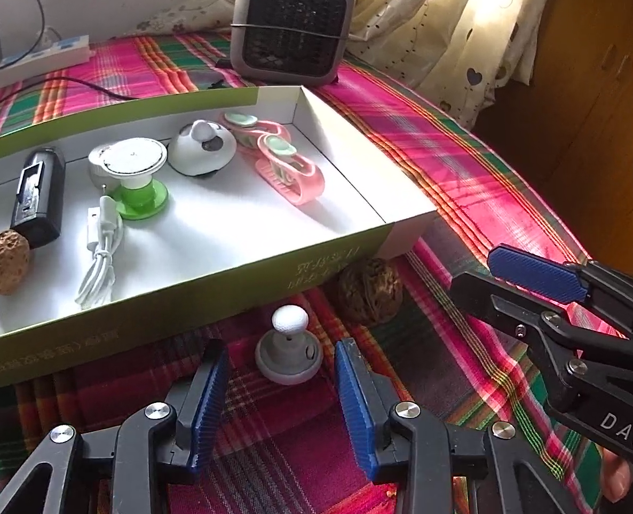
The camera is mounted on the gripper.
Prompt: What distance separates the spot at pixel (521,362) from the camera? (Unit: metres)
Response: Approximately 0.161 m

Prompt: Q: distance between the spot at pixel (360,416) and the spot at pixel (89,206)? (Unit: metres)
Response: Approximately 0.166 m

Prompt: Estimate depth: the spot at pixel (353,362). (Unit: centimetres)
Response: Approximately 10.2 cm

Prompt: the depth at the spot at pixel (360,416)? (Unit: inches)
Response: Approximately 3.1 in

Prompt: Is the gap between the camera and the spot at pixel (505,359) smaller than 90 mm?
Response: No

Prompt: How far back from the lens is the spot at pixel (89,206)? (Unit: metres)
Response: Approximately 0.147 m

